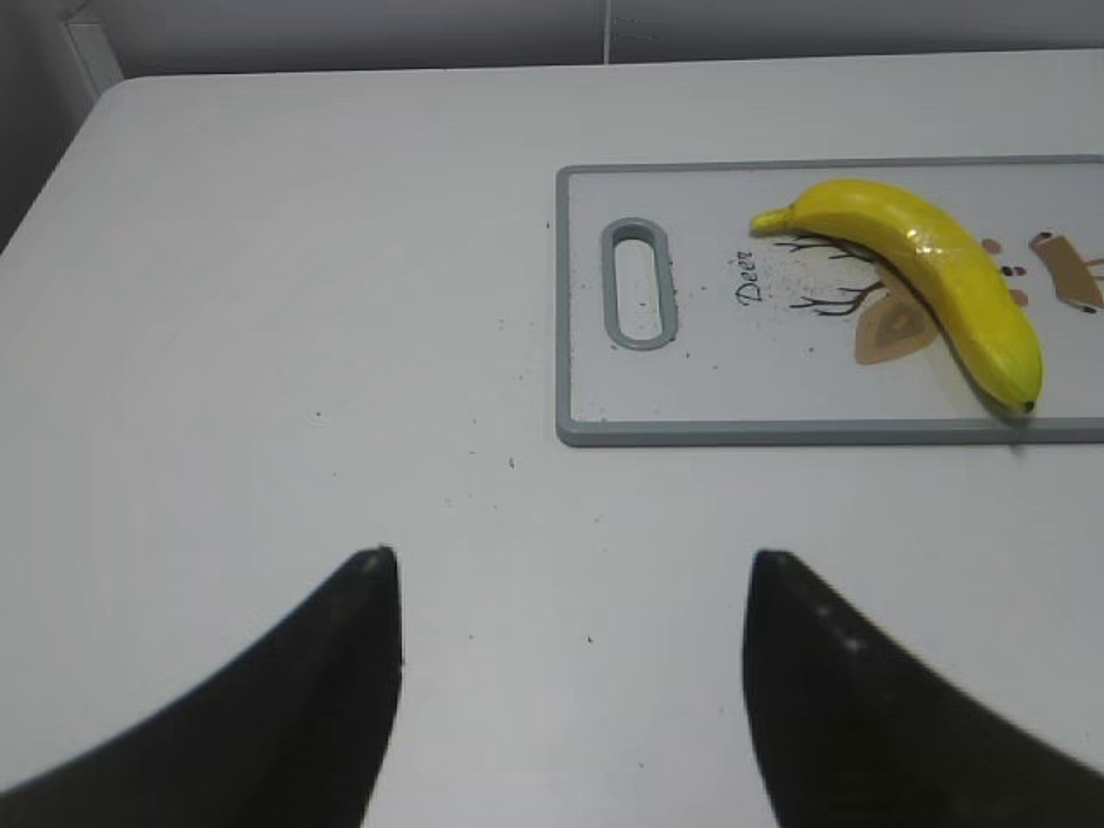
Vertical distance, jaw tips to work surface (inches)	9.1
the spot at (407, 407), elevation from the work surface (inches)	0.0
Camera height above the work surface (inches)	13.5
